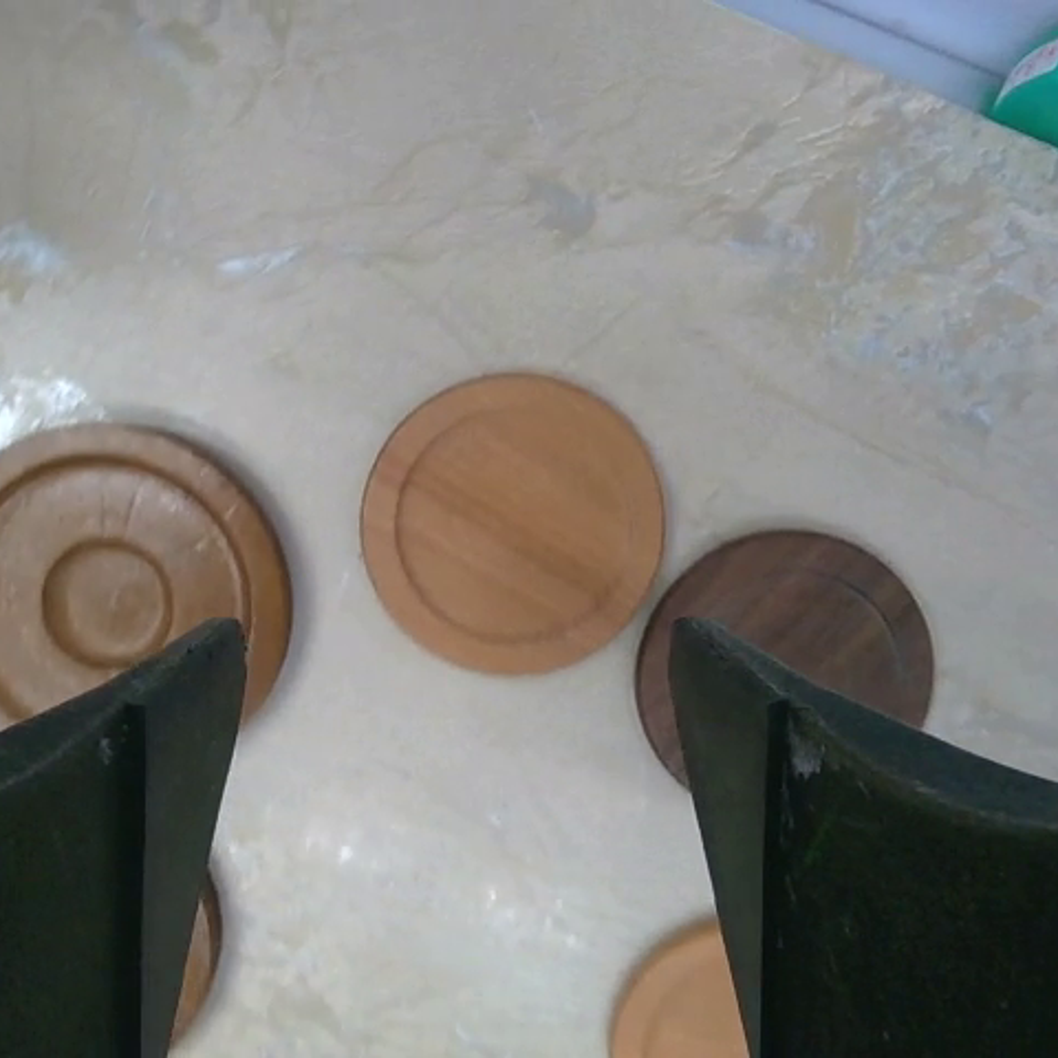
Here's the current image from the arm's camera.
<question>I'd like to know the width of the orange-brown coaster @ (514, 497). (Unit: centimeters)</question>
<answer>8.9 cm</answer>
<question>Find the depth of the orange-brown coaster @ (514, 497). (Unit: centimeters)</question>
<answer>25.8 cm</answer>
<question>The light orange coaster @ (675, 1012) is how far from the camera? (Unit: centimeters)</question>
<answer>27.4 cm</answer>
